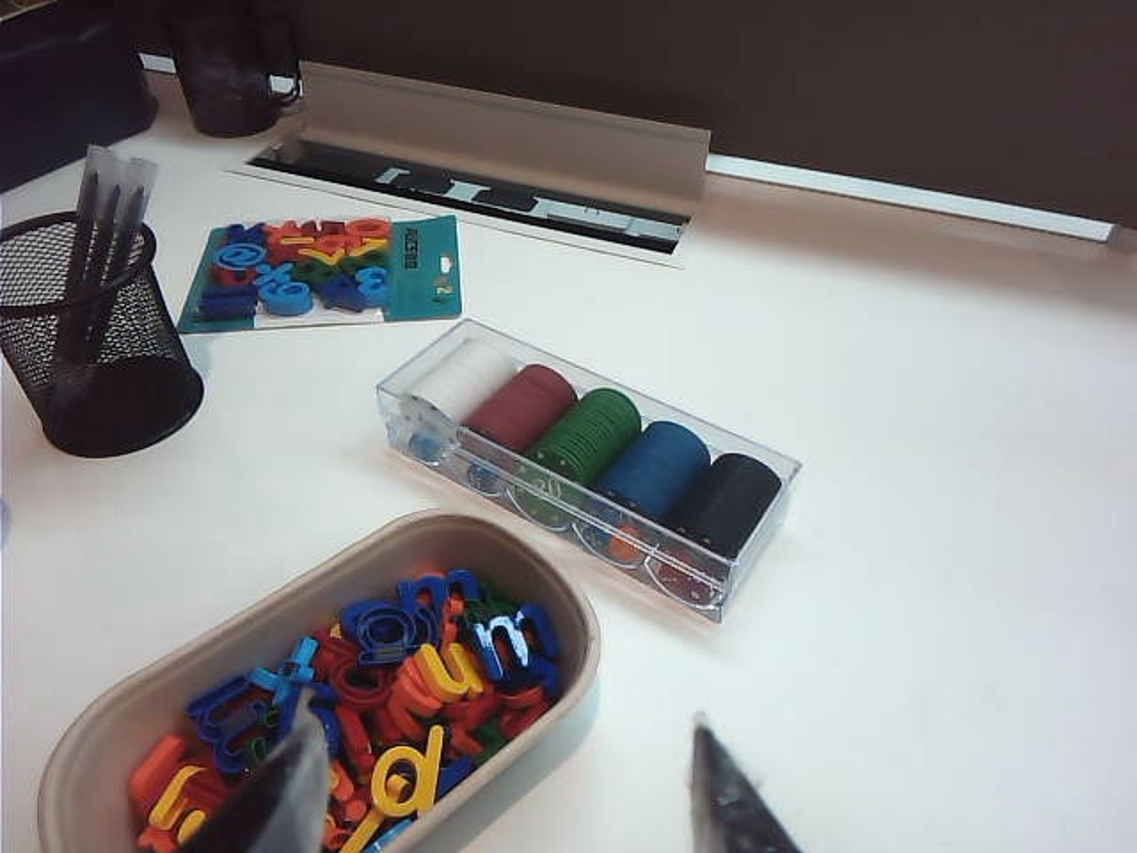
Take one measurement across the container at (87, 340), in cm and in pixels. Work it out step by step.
Physical size ≈ 12.9 cm
Opposite edges: (52, 216), (130, 452)
Size in pixels = sqrt((130 - 52)^2 + (452 - 216)^2) = 249 px
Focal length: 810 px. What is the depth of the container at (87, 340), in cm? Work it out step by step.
Depth = focal length * physical size / size in pixels = 810 * 12.9 / 249 = 42.0 cm
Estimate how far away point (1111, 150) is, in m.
0.57
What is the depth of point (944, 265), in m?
0.59
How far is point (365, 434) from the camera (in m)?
0.45
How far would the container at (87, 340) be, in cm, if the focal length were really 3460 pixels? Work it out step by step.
Depth = focal length * physical size / size in pixels = 3460 * 12.9 / 249 = 179.3 cm
